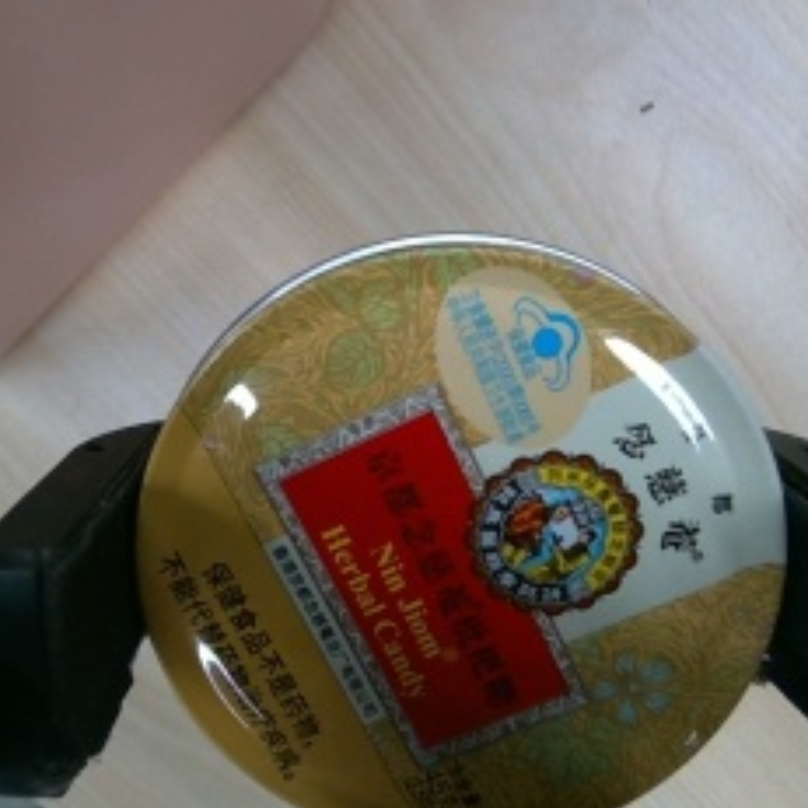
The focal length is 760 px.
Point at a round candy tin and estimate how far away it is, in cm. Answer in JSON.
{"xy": [463, 526], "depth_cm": 7.0}
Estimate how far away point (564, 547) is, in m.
0.070
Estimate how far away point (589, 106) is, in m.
0.181
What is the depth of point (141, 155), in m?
0.151
